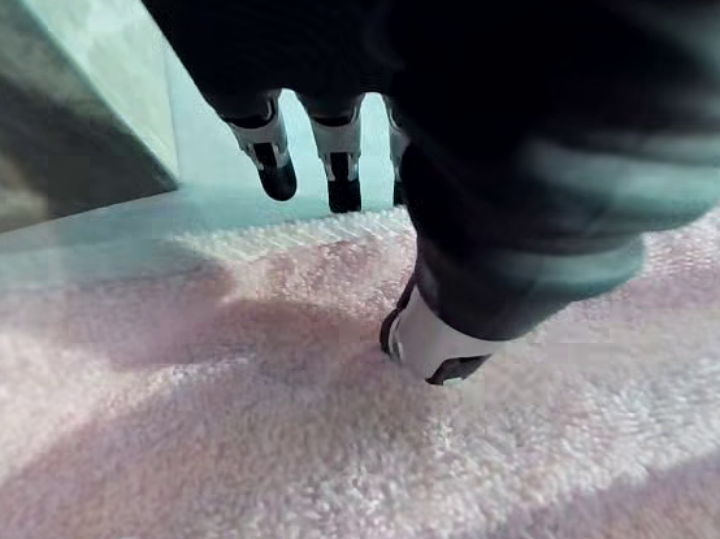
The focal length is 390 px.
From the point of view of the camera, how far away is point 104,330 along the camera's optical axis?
0.138m

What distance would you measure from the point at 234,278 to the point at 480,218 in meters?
0.105

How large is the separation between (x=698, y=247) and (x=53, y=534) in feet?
0.729

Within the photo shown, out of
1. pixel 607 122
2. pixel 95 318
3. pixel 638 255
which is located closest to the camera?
pixel 607 122

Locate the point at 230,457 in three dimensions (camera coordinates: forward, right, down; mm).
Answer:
(112, -36, 52)

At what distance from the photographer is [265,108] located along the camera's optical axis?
117 mm

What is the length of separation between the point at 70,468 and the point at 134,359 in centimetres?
3.4

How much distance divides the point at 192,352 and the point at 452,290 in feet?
0.312

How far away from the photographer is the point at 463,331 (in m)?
0.084

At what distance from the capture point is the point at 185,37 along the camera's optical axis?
0.259ft

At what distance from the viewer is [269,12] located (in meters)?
0.069

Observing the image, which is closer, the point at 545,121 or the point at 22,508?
the point at 545,121

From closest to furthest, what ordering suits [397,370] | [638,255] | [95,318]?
1. [638,255]
2. [397,370]
3. [95,318]

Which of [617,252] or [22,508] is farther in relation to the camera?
[22,508]

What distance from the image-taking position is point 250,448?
0.111 metres

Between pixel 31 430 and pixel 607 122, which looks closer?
pixel 607 122

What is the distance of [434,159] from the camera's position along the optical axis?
6.3 centimetres

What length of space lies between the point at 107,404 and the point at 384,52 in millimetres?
133

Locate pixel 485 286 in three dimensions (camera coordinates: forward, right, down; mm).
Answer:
(71, 23, 3)

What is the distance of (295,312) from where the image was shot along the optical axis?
0.442ft

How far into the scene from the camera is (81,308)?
0.142m

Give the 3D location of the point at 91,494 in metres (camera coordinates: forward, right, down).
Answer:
(0.119, -0.077, 0.065)
